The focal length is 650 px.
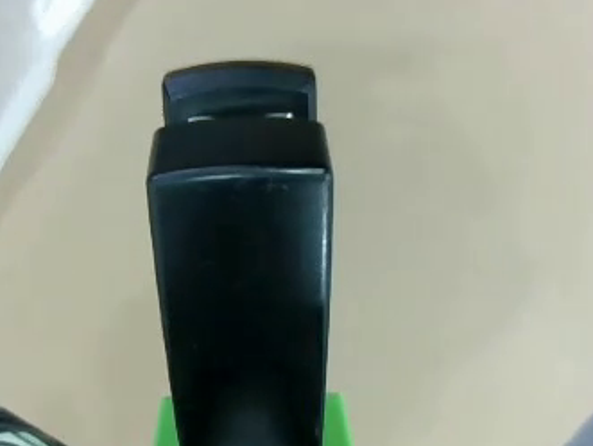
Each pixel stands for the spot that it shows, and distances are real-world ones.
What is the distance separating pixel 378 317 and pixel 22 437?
37.0 cm

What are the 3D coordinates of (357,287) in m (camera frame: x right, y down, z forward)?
(0.042, 0.044, 0.444)

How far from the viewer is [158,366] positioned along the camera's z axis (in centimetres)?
44.0

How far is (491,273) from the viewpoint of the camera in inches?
17.97

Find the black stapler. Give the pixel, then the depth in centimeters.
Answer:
(240, 298), 10.0 centimeters

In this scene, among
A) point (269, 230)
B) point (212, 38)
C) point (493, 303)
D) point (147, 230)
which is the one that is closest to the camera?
point (269, 230)

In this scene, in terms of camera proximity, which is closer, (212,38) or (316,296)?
(316,296)

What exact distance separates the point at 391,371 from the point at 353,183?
0.146 m

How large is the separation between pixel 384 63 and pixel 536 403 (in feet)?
0.986

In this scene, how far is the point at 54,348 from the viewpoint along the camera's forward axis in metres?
0.426

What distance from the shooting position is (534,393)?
0.495 m

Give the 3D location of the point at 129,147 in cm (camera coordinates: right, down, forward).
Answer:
(-10.3, -4.8, 39.6)

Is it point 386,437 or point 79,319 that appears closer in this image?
point 79,319

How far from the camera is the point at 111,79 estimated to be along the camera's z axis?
15.05 inches

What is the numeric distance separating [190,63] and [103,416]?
0.845ft

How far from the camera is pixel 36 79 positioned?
0.309 metres

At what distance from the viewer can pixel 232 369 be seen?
10.5 centimetres

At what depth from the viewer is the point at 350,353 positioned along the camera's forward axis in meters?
0.458
